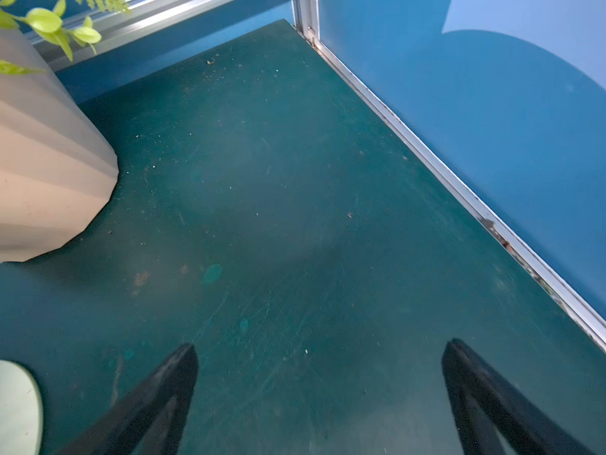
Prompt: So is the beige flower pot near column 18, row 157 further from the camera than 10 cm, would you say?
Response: yep

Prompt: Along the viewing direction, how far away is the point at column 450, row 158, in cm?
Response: 28.9

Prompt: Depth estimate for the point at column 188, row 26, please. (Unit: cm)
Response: 37.5

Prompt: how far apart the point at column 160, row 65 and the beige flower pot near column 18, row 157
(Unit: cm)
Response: 26.4

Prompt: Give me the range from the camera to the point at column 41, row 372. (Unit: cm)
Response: 22.7

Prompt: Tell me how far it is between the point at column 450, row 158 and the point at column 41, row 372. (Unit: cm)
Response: 43.9

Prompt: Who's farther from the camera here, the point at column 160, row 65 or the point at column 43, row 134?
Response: point at column 160, row 65

